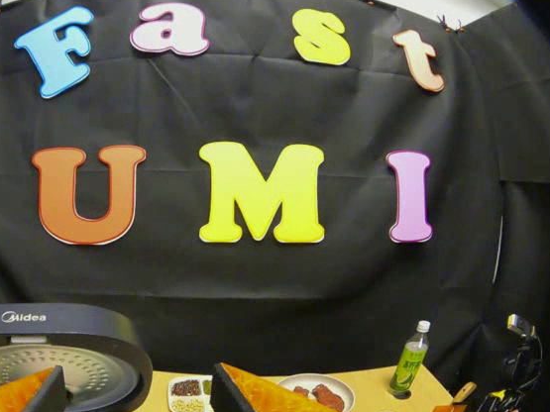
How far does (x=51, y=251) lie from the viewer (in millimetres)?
680

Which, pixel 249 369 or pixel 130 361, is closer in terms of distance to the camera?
pixel 130 361

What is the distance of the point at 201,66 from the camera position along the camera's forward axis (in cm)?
79.6

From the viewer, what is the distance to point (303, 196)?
33.30 inches

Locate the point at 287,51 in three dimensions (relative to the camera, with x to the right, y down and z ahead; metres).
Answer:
(0.083, -0.511, 0.843)

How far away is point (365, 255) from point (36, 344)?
31.52 inches

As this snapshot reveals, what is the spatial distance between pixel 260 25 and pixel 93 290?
1008 mm

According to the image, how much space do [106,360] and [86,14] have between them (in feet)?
3.509

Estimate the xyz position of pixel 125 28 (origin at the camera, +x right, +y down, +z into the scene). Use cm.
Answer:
(-37.9, -63.5, 74.9)

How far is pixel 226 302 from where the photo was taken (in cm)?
77.6

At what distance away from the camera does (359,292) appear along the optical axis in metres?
0.847

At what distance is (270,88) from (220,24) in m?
0.277

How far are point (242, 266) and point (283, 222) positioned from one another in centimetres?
17.1

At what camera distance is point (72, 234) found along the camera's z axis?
0.704 metres

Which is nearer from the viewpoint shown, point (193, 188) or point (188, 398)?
point (188, 398)

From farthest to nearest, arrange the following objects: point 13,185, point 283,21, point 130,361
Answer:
point 283,21, point 13,185, point 130,361

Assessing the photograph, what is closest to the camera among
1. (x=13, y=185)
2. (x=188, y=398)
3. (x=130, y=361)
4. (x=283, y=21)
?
(x=130, y=361)

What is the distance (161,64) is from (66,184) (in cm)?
47.1

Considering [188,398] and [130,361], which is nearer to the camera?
[130,361]

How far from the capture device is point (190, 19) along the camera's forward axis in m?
0.787

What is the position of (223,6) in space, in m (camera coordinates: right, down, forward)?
(-0.080, -0.709, 0.808)

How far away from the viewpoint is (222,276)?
793 mm

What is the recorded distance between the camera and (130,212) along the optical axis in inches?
29.68
